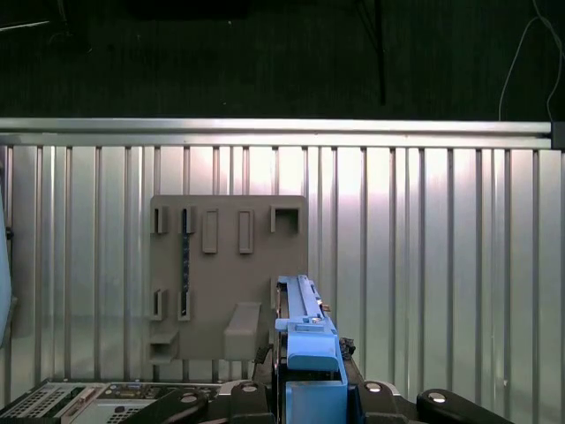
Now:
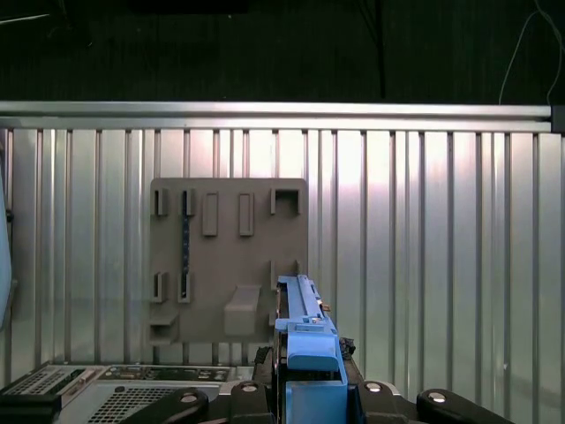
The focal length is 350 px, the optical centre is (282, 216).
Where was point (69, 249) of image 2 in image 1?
[69, 266]
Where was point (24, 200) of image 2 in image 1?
[23, 217]
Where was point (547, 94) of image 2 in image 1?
[547, 100]
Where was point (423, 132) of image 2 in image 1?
[423, 148]
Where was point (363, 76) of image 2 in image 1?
[363, 82]
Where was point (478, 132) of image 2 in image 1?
[478, 149]
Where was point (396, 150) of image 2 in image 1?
[396, 166]
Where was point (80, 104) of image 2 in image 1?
[80, 121]
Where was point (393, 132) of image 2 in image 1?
[393, 148]
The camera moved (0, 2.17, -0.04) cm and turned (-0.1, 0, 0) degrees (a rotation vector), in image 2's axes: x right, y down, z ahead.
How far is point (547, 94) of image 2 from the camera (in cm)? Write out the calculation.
In image 1: (547, 100)
Lens distortion: small
With the camera's turn undone = (547, 100) rotated by (0.1, 0, 0) degrees = (547, 99)
Shift in y = 99 - 94 = 5 px, too small to triangulate
Depth by eye ≈ 130.4 cm
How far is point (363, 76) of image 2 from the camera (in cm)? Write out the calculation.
In image 1: (363, 82)
Lens distortion: small
With the camera's turn undone = (363, 82) rotated by (0.1, 0, 0) degrees = (363, 81)
Shift in y = 81 - 76 = 5 px, too small to triangulate
Depth by eye ≈ 127.2 cm
